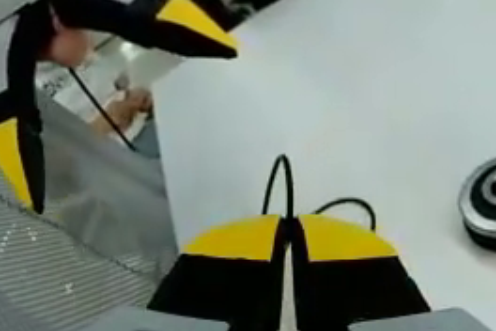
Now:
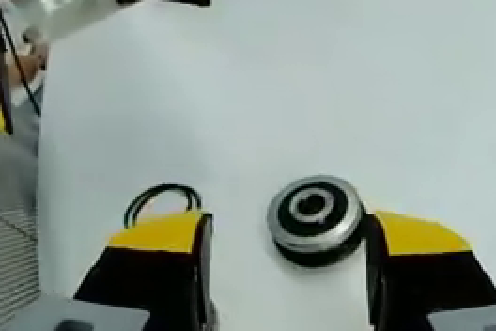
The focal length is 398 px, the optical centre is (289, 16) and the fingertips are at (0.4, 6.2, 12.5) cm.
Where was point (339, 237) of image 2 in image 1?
out of view
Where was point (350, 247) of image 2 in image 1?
out of view
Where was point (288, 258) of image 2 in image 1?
[482, 245]
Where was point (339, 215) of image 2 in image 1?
out of view
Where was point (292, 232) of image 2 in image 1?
[487, 217]
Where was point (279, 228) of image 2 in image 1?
[473, 214]
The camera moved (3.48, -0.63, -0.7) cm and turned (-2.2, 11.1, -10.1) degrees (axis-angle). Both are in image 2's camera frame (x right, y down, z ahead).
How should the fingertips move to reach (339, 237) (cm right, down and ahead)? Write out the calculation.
Match in image 1: out of view, so can't triangulate
Depth: about 14.2 cm
Right of the camera: about 2.0 cm
Down from the camera: about 8.9 cm
From the fingertips = (right, down, depth) - fingertips = (2.0, 8.9, 14.2) - (0.4, 6.2, 12.5) = (1.6, 2.7, 1.7) cm
Between the fingers? no
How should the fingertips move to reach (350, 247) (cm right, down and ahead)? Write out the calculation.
Match in image 1: out of view, so can't triangulate
Depth: about 14.5 cm
Right of the camera: about 2.6 cm
Down from the camera: about 9.6 cm
From the fingertips = (right, down, depth) - fingertips = (2.6, 9.6, 14.5) - (0.4, 6.2, 12.5) = (2.2, 3.4, 2.0) cm
Between the fingers? no
